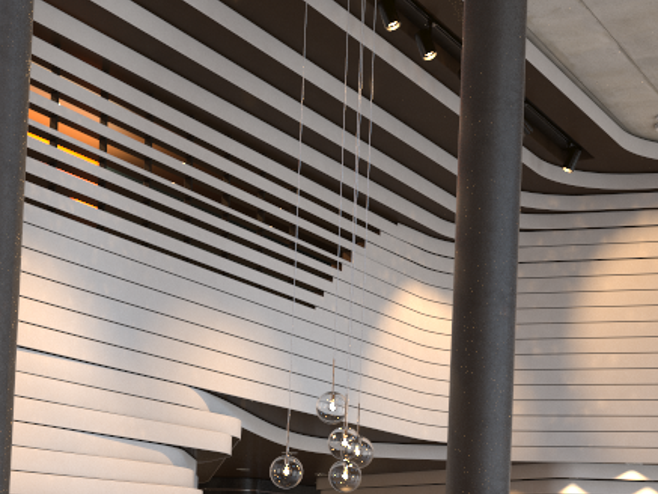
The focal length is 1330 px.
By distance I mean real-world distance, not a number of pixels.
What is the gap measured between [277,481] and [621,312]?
32.0 feet

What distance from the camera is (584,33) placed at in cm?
1248

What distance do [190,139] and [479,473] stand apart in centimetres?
506

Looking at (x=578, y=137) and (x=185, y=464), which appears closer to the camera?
(x=185, y=464)

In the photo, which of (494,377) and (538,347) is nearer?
(494,377)

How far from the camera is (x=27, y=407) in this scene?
9.42m

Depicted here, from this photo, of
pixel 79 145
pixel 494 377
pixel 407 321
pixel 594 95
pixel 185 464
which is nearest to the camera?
pixel 494 377

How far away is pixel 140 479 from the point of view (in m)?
10.3

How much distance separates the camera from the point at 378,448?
1584cm

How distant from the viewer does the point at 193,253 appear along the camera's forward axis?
454 inches

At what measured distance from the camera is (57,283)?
9.88 metres

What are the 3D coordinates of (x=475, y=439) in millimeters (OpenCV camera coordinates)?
(858, 1115, 7819)

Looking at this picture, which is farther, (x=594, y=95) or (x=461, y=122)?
(x=594, y=95)

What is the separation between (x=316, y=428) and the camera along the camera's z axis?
14.5 m

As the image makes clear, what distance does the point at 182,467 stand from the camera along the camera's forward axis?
1076 cm

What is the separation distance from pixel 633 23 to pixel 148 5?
431 cm

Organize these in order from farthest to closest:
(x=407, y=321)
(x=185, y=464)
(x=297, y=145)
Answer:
(x=407, y=321)
(x=297, y=145)
(x=185, y=464)

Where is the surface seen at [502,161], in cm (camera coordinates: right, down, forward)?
(101, -48, 820)

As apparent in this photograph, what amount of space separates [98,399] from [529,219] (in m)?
7.34

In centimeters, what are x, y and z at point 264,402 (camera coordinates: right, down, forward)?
(-59, 143, 1239)

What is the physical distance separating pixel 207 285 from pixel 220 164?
113 centimetres

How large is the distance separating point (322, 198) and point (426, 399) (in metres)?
3.07

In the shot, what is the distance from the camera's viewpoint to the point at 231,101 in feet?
39.5
